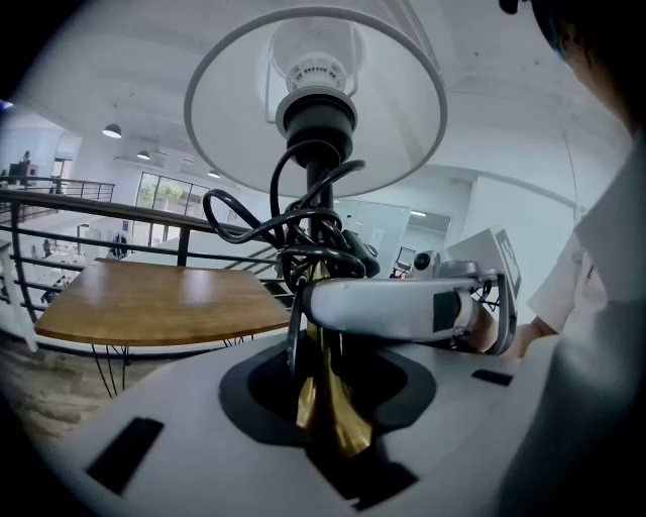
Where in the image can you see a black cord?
[303, 232]

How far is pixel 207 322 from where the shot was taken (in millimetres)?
427

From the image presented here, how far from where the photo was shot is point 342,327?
0.074 meters

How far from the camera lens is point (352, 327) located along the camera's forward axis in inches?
2.89

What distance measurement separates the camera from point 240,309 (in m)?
0.583

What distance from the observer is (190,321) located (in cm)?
39.2

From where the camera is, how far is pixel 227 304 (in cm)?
57.8

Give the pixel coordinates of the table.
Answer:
(151, 303)

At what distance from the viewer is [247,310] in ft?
1.952

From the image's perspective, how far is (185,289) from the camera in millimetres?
540
